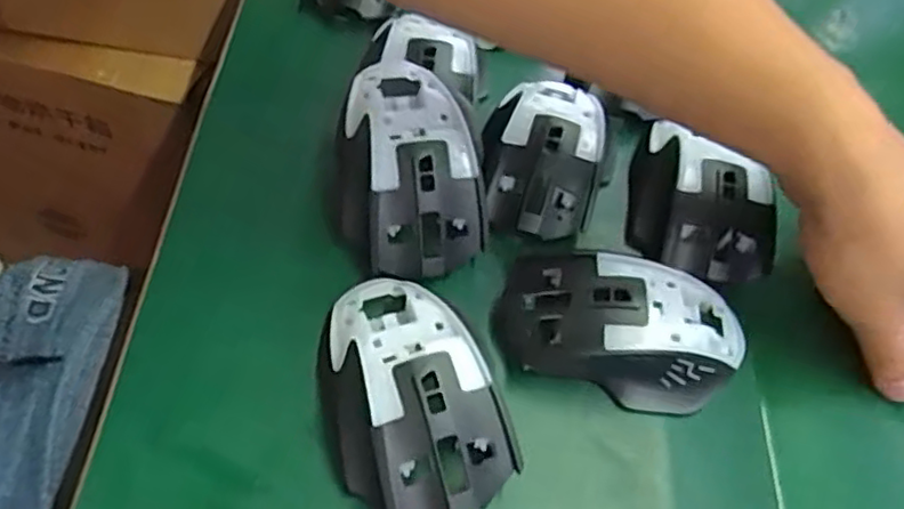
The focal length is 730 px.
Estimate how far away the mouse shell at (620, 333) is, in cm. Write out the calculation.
Edge pixels: (504, 285), (737, 371)
Real size ≈ 11.7 cm
Size in the image = √((737 - 504)² + (371 - 285)²) = 248 px
Distance from the camera = focal length · real size / size in the image = 730 · 11.7 / 248 = 34.4 cm
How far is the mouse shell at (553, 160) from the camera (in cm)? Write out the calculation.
Edge pixels: (545, 80), (545, 241)
Real size ≈ 8.8 cm
Size in the image = 241 - 80 = 161 px
Distance from the camera = focal length · real size / size in the image = 730 · 8.8 / 161 = 39.9 cm
